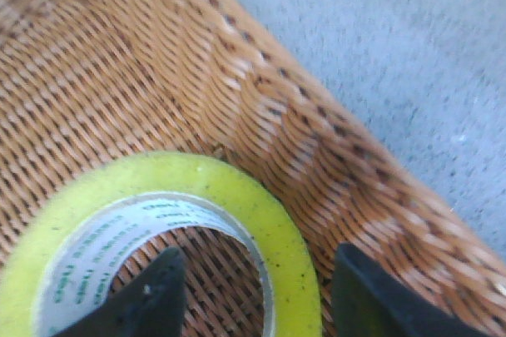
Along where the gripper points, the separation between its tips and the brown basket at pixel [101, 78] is 13.2 cm.
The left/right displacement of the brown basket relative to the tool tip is 8.1 cm to the left.
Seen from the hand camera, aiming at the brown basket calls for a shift up.
